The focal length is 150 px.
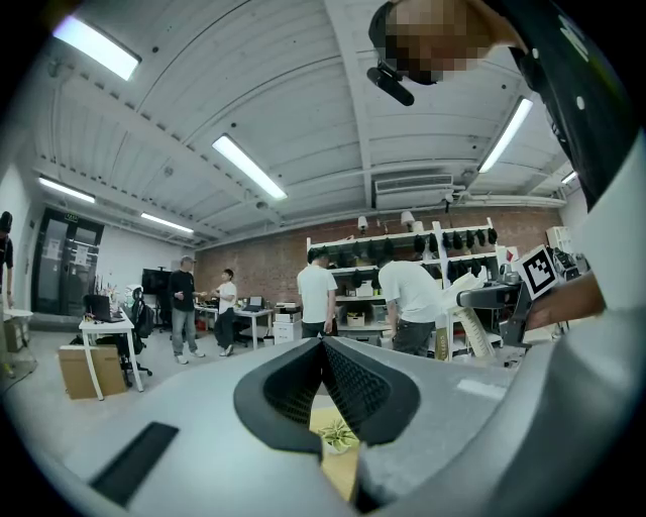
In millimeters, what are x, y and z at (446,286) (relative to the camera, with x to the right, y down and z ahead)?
(1759, 364, 1806)

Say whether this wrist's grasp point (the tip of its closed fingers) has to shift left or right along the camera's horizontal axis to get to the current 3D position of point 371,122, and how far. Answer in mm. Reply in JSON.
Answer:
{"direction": "right", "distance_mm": 560}

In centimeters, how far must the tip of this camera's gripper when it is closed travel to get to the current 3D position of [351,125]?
210.1

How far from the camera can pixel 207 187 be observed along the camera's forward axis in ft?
7.185

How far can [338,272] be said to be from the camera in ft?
7.449

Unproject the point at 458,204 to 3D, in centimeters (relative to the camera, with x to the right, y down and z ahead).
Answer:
(268.5, -110.7, 232.7)

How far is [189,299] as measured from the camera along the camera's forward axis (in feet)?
6.722

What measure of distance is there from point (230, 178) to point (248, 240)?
194.0cm

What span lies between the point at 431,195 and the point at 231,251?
482.4 cm

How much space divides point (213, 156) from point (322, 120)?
4.998 feet

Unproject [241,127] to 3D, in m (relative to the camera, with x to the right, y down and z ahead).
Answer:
(-0.922, -1.525, 1.304)

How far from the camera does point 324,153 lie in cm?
185.2

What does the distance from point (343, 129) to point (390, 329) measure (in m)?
2.613

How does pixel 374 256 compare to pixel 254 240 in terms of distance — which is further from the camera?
pixel 254 240

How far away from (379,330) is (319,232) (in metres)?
2.194

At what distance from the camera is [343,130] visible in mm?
1489

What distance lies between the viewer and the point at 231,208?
2.815 meters

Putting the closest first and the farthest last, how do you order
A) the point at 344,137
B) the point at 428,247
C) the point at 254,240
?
1. the point at 344,137
2. the point at 428,247
3. the point at 254,240

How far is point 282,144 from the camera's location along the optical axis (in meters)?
1.648

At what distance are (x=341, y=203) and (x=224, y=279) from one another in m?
2.793

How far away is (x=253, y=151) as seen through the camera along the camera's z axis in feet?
5.543

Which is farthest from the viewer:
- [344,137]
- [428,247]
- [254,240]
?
[254,240]

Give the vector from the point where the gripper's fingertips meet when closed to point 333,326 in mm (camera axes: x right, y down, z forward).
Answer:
(128, 748, 1656)

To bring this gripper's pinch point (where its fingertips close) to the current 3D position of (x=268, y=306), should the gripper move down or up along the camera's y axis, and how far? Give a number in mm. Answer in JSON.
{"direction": "down", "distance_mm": 979}

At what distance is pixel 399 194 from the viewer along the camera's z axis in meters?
2.241

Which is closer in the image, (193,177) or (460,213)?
(193,177)

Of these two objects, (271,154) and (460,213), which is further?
(460,213)
